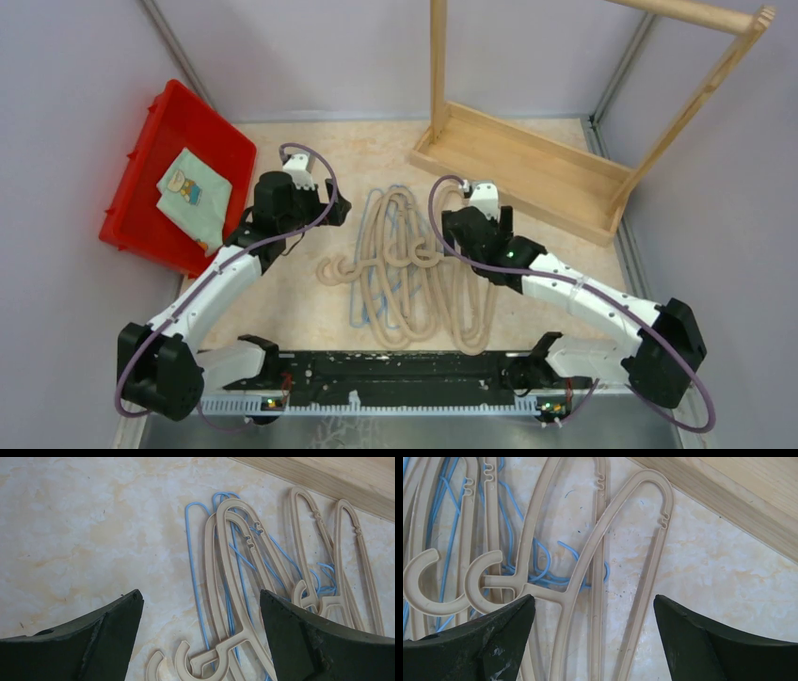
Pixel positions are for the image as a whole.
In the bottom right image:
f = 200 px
how much left or right till im lined up with the tall wooden rack at <747, 498>
I need it in meters.
Answer:
Right by 0.194 m.
I need the approach-axis distance from the fingertips to the tall wooden rack at <747, 498>. I need it in meters.
Answer:
Around 0.154 m.
